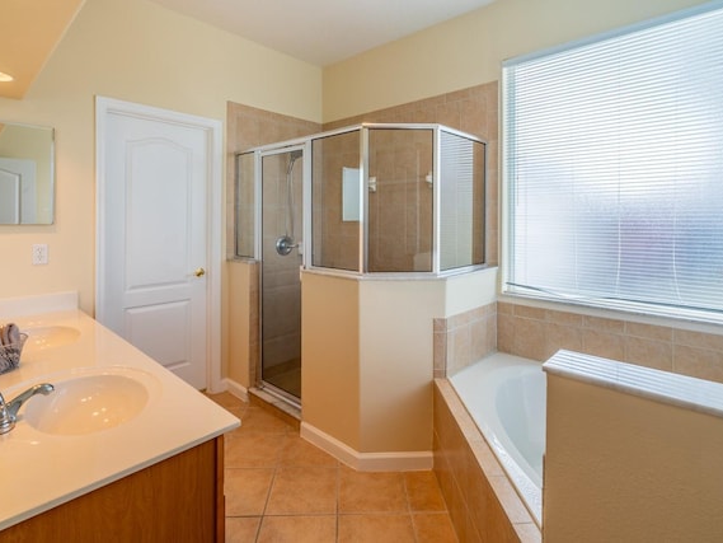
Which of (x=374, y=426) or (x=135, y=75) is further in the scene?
(x=135, y=75)

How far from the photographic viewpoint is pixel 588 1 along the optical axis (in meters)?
2.11

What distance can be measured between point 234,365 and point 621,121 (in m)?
2.94

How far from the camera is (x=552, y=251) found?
2.33 m

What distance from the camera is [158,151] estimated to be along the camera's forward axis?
104 inches

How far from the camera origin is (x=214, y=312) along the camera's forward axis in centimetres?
296

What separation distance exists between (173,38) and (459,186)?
2134mm

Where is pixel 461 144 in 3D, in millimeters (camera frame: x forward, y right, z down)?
(2351, 600, -758)

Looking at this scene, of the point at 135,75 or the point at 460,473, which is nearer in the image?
the point at 460,473

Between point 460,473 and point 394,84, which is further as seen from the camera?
point 394,84

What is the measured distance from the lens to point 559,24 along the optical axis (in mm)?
2226

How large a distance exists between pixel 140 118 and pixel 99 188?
1.79ft

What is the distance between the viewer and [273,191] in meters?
2.86

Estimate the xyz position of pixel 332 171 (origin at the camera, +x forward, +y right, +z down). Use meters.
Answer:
(2.37, -0.17, -0.60)

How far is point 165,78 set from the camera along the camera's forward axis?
2.63 m

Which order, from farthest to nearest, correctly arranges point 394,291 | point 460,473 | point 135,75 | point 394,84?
point 394,84 > point 135,75 > point 394,291 > point 460,473

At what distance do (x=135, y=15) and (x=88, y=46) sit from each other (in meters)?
0.38

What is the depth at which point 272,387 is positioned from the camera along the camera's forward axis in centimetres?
287

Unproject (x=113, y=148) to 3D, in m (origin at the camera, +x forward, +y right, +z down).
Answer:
(2.46, -1.53, -0.76)

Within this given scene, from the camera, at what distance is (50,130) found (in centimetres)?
217

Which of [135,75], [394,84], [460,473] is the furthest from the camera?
[394,84]

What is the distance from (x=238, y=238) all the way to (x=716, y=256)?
114 inches

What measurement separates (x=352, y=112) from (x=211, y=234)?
1.55 metres
